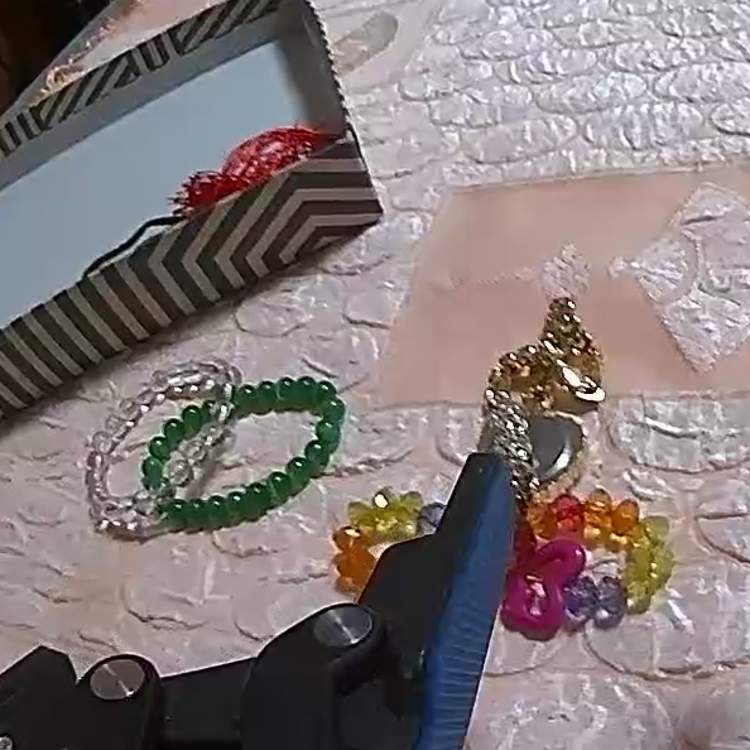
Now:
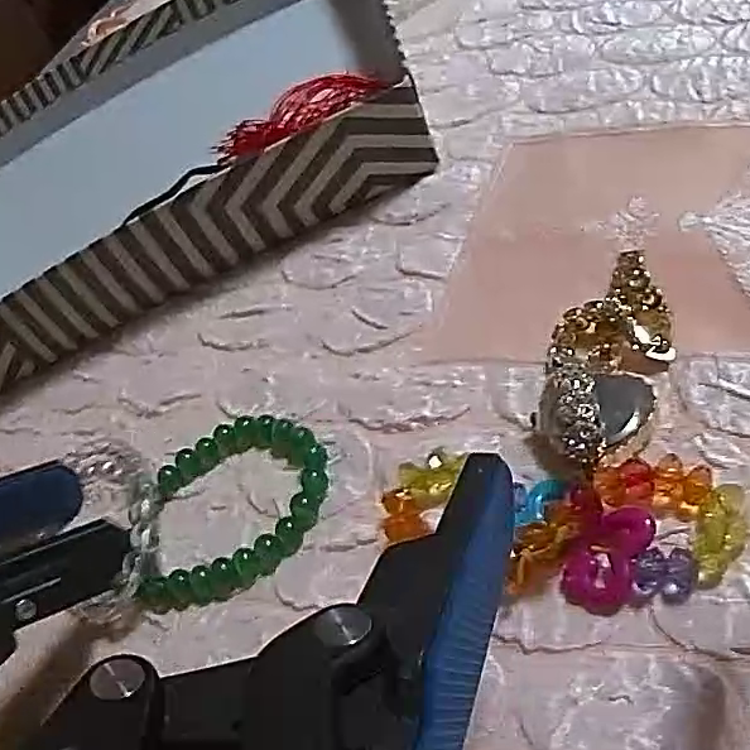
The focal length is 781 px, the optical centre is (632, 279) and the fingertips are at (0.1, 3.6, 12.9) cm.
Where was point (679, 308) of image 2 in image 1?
[608, 351]
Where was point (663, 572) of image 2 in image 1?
[594, 599]
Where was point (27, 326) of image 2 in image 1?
out of view
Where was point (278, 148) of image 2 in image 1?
[231, 201]
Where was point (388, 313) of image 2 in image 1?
[336, 362]
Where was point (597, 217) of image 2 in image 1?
[531, 265]
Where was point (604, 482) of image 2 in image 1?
[536, 517]
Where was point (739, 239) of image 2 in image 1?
[665, 282]
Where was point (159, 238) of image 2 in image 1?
[119, 289]
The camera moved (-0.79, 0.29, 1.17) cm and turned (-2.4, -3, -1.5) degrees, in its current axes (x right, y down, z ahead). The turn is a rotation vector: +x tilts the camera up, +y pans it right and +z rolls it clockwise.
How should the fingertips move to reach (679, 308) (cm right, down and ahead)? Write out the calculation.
In image 1: (608, 351)
Lens distortion: small
Corrected for the turn = (608, 351) rotated by (2.4, 3, 1.5) degrees = (647, 318)
Disparity in x = 647 - 679 = -32 px
Pixels from centre = 647 - 632 = 15 px
Depth = (focal length × move right - pixels from centre × move ahead) / disparity = (781 × (-0.79) - 15 × 1.17) / (-32) = (-616.99 - 17.55) / (-32) = -634.54 / (-32) = 19.8 cm
Right of the camera = (x - centre x) × depth / focal length = (679 - 632) × 19.8 / 781 = 1.2 cm
Down from the camera = (y - centre y) × depth / focal length = (308 - 279) × 19.8 / 781 = 0.7 cm
From the fingertips = (right, down, depth) - fingertips = (1.2, 0.7, 19.8) - (0.1, 3.6, 12.9) = (1.1, -2.9, 6.9) cm
Between the fingers? no
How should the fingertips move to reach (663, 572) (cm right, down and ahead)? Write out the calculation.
In image 1: (594, 599)
Lens distortion: too large to triangulate
Depth ≈ 15.3 cm
Right of the camera ≈ 0.6 cm
Down from the camera ≈ 6.0 cm
From the fingertips = (right, down, depth) - fingertips = (0.6, 6.0, 15.3) - (0.1, 3.6, 12.9) = (0.5, 2.4, 2.4) cm
Between the fingers? no
